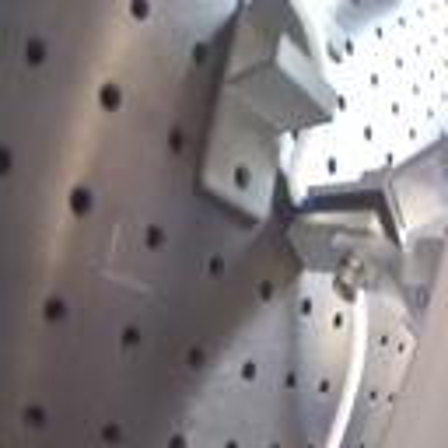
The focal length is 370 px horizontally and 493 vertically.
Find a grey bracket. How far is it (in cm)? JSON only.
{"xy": [271, 89], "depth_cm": 11.6}
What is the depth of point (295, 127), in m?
0.13
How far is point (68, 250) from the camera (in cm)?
9.7
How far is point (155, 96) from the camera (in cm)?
11.1
